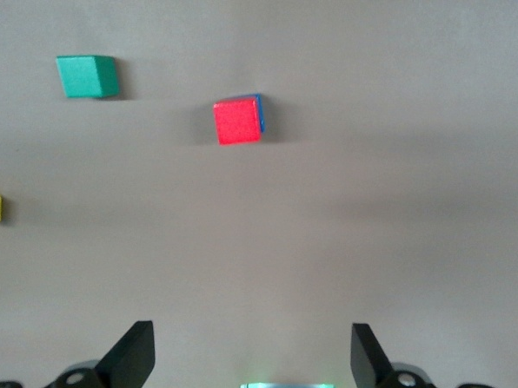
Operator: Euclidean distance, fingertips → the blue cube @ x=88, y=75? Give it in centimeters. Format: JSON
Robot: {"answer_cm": 40.9}
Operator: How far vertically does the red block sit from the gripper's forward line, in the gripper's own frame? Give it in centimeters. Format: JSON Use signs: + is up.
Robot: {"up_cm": 14.4}
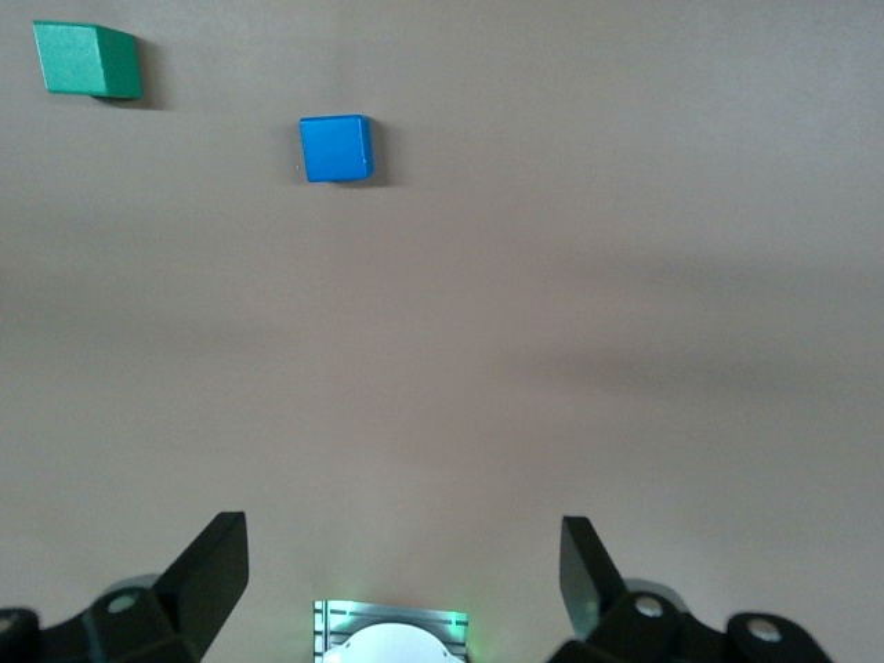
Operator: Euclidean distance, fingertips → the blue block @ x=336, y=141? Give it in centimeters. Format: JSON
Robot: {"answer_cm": 34.7}
